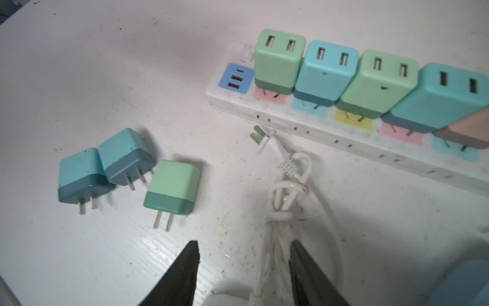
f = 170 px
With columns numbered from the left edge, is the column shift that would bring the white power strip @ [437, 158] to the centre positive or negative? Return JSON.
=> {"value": "negative"}
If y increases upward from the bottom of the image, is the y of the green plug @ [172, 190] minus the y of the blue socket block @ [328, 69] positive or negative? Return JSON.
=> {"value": "negative"}
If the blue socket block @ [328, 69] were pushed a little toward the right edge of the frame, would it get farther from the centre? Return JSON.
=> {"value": "yes"}
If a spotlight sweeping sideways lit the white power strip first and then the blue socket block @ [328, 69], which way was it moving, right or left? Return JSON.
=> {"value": "left"}
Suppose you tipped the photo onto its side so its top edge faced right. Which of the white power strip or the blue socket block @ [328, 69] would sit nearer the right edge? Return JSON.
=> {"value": "the blue socket block"}
